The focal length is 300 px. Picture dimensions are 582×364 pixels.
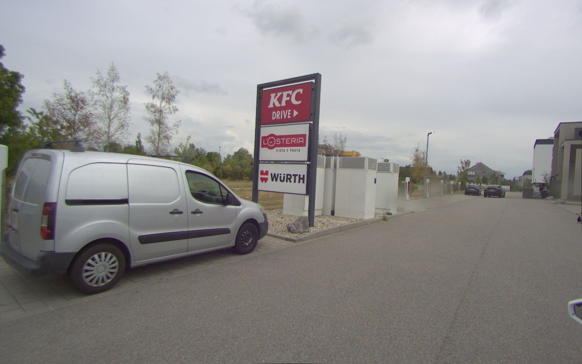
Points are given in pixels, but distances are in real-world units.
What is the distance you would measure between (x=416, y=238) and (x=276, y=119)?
5.25 meters

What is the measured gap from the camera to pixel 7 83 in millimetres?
9464

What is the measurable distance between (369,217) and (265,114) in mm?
5265

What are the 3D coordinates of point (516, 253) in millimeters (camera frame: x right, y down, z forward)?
(4588, 1373, 6127)

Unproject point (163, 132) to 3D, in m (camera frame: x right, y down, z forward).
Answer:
(-10.95, -4.19, 25.19)

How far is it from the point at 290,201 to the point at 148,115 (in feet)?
61.9

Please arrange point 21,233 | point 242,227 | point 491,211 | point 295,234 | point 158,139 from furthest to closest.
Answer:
point 158,139 → point 491,211 → point 295,234 → point 242,227 → point 21,233

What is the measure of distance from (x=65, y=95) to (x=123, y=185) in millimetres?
20153

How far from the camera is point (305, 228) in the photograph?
8176 millimetres

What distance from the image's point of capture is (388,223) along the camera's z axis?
10.4 m

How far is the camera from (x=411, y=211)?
1450 cm

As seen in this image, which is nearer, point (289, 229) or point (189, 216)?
point (189, 216)

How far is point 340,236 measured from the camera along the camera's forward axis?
25.8 ft

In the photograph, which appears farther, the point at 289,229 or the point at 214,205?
the point at 289,229

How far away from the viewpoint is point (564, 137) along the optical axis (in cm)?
3576

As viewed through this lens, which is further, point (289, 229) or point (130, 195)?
point (289, 229)

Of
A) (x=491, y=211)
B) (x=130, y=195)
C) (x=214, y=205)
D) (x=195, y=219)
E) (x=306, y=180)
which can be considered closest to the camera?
(x=130, y=195)

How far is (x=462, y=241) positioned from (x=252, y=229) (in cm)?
515

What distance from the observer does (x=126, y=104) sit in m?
24.3

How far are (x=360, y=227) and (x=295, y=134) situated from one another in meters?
3.43

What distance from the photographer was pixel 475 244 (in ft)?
22.7

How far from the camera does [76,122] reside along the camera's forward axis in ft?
65.0

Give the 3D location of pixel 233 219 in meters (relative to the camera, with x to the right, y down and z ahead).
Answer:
(-1.14, 0.64, 5.74)
